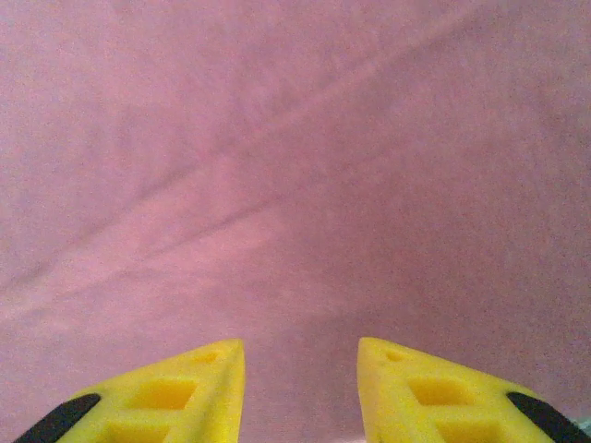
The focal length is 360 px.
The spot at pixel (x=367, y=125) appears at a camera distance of 10.4 cm.
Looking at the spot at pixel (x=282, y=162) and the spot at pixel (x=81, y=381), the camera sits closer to the spot at pixel (x=282, y=162).
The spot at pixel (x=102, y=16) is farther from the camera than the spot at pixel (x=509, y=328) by 2.9 cm.
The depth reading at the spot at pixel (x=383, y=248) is 10.8 cm.
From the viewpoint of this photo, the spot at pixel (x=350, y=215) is 11.0 cm away.
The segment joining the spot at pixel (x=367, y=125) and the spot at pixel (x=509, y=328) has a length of 7.0 cm.
